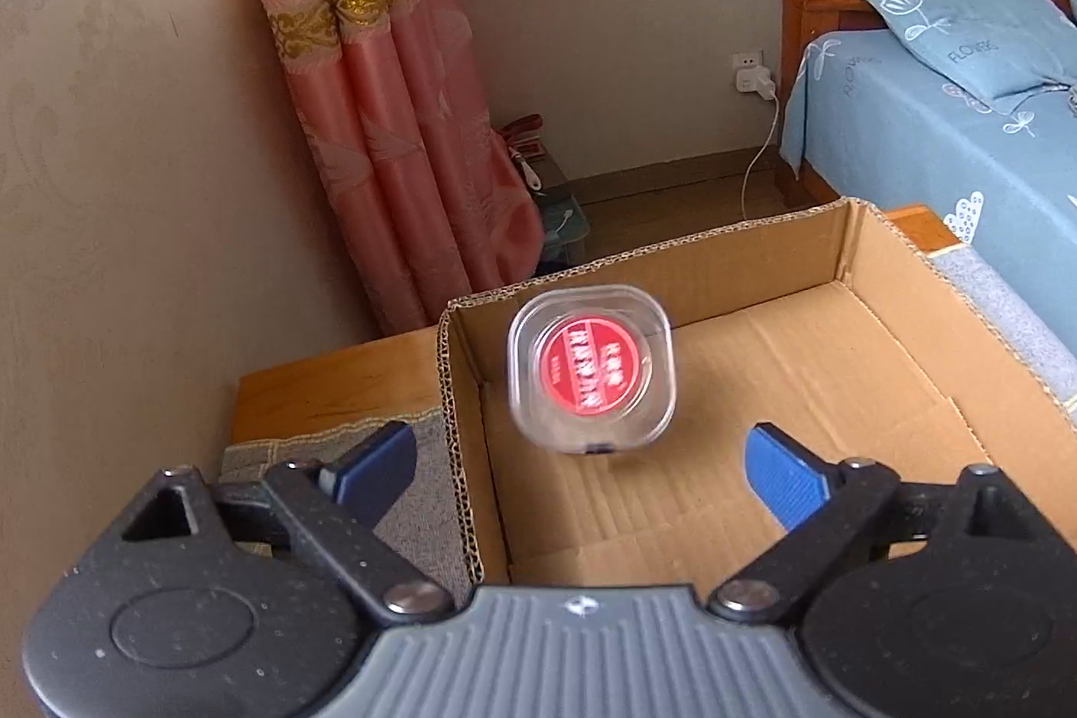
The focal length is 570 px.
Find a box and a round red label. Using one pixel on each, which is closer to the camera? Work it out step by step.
Box: pixel (815, 321), depth ≈ 32.3 cm
Round red label: pixel (589, 355), depth ≈ 26.3 cm
Depths: 26.3 < 32.3
Closer to the camera: round red label
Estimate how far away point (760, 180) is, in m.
1.40
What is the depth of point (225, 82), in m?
0.41
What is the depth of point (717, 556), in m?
0.23
